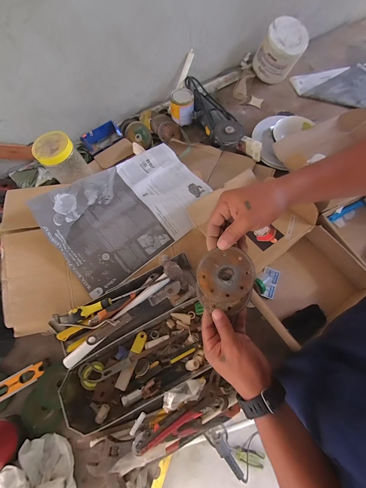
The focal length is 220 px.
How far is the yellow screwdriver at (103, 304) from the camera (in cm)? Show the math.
Opposite edges: (68, 319), (167, 276)
Real span across the view ≈ 25.6 cm
Span in the image = √((167 - 68)² + (319 - 276)²) = 108 px
Depth = focal length · real span / span in the image = 220 · 25.6 / 108 = 52.1 cm
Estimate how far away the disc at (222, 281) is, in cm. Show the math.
Opposite edges: (232, 246), (231, 315)
Real span across the view ≈ 11.4 cm
Span in the image = √((232 - 231)² + (315 - 246)²) = 69 px
Depth = focal length · real span / span in the image = 220 · 11.4 / 69 = 36.3 cm
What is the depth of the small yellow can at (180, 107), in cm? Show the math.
Opposite edges: (183, 87), (181, 126)
Real span across the view ≈ 14.1 cm
Span in the image = √((183 - 181)² + (126 - 87)²) = 39 px
Depth = focal length · real span / span in the image = 220 · 14.1 / 39 = 79.5 cm
